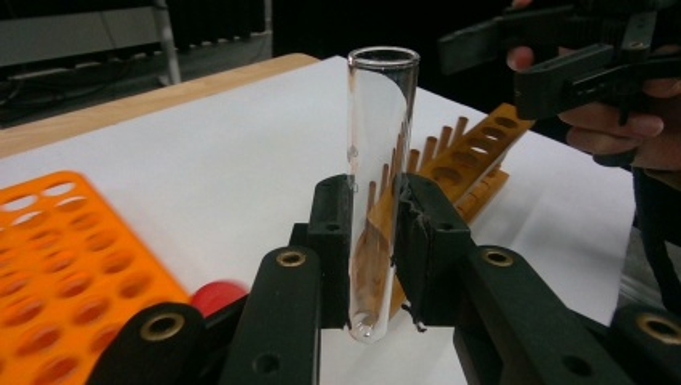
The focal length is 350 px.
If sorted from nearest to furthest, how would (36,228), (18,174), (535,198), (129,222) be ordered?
1. (36,228)
2. (129,222)
3. (18,174)
4. (535,198)

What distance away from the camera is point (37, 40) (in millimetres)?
1296

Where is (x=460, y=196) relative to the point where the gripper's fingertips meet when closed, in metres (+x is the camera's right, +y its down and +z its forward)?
(0.068, -0.004, 0.114)

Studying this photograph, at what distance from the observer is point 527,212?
35.7cm

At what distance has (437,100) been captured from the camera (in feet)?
1.81

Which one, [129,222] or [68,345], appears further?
[129,222]

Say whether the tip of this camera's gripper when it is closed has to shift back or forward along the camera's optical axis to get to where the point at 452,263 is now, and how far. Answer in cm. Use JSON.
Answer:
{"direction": "back", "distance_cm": 4.4}

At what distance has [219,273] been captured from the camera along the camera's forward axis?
0.845 ft

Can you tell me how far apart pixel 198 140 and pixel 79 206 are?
0.17 meters

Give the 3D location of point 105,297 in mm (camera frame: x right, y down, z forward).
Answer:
(-124, 56, 183)

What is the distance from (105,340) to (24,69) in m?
2.13

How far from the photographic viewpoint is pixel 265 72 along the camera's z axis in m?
0.60

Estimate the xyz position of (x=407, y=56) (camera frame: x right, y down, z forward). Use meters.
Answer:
(0.013, -0.025, 0.064)

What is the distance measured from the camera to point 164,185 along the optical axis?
32.4 cm

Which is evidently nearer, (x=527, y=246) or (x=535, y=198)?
(x=527, y=246)

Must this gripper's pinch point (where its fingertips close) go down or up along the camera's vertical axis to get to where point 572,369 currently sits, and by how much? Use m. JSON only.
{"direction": "down", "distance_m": 0.019}

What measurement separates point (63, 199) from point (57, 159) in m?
0.14

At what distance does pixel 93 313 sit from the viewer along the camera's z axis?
178 millimetres

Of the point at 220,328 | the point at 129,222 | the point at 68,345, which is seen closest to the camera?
the point at 220,328

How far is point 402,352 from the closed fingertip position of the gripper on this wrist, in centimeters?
15.5

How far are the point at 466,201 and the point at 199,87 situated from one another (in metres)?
0.43

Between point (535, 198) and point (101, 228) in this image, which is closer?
point (101, 228)

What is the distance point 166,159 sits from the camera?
0.35 m

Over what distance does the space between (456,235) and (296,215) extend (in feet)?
0.84

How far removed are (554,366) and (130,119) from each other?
0.46 metres

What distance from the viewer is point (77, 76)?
1766 mm

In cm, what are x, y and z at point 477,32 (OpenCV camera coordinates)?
(9.3, -10.8, 23.3)
